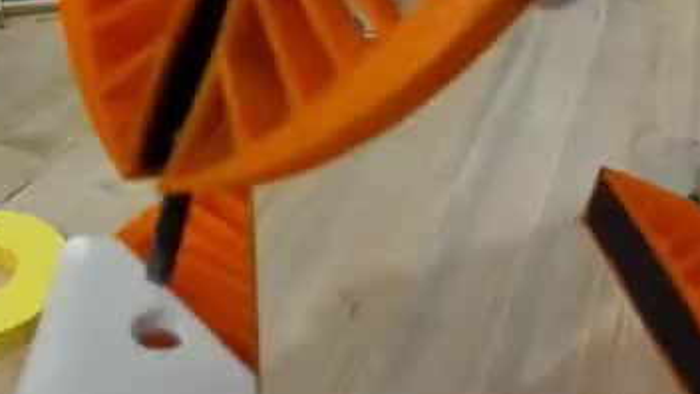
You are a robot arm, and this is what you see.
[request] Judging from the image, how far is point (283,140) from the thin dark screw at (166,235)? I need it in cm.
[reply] about 2.8 cm
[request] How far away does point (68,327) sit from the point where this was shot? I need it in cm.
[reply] about 9.8 cm
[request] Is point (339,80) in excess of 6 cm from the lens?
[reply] yes
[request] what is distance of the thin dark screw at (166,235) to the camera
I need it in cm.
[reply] about 10.6 cm
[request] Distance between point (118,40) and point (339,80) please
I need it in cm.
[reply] about 4.6 cm
